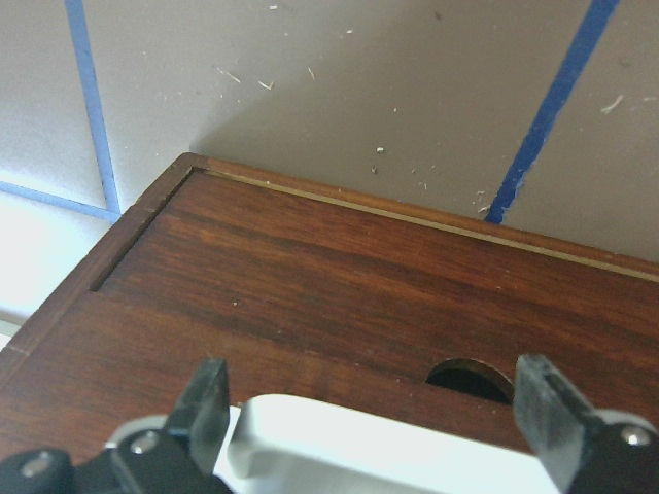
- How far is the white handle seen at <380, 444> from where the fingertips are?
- Something like 2.6 cm.
